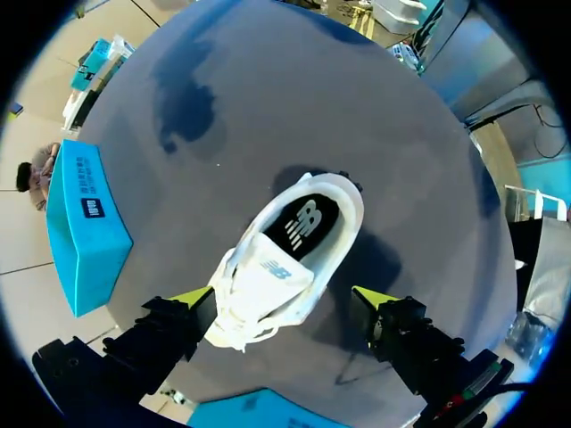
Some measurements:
Please estimate how far the shoe at (285, 268) lies from the surface at (158, 95). Round it. Write numbers in words. Forty-four centimetres.
which one closer to camera, the surface at (161, 154) or the shoe at (285, 268)? The shoe at (285, 268).
Find the depth of the surface at (351, 355). Round it. Write numbers in words. Twenty-five centimetres.
Distance of the surface at (158, 95) from the lens? Round it. Write numbers in words. Twenty-eight centimetres.
Estimate depth: the surface at (330, 102). Round it. Write numbers in words. Twenty-four centimetres.
Quick check: how far is the surface at (231, 112) from the surface at (330, 102)? Round it. Write numbers in words. Sixteen centimetres.
What is the depth value of the surface at (267, 307)? Round it. Write numbers in words. Seventeen centimetres.
Tell me the distance between the surface at (351, 355) and the surface at (411, 106). Round it. Write numbers in words. Forty-four centimetres.
